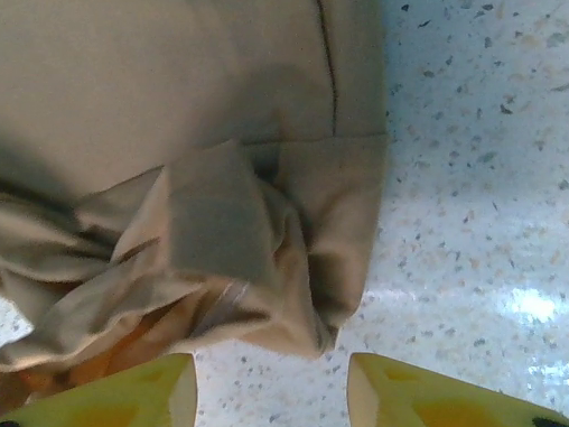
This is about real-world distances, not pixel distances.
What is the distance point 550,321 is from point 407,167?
6.2 centimetres

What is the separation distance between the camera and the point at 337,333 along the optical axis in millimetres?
143

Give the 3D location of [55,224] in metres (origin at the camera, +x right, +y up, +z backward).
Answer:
(-0.076, -0.004, -0.142)

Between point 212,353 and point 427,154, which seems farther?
point 212,353

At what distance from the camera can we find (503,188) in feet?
0.392

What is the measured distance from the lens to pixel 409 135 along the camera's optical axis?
119 mm

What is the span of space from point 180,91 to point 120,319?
6.9 centimetres

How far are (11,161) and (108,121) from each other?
43 mm

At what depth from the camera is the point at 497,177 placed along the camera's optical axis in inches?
4.68

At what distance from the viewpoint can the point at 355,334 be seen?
145 millimetres

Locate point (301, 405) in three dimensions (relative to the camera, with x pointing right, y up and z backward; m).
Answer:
(0.006, -0.070, -0.161)

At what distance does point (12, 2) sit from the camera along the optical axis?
129mm

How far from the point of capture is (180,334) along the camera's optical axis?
0.436 feet

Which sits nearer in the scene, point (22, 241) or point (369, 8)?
point (369, 8)

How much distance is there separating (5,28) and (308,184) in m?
0.107

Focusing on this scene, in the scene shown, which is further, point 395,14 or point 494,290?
point 494,290

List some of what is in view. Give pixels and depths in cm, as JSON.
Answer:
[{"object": "bench", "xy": [498, 164], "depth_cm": 11.8}, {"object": "inside-out t-shirt", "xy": [129, 96], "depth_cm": 13.2}]

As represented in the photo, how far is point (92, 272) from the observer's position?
0.138 meters
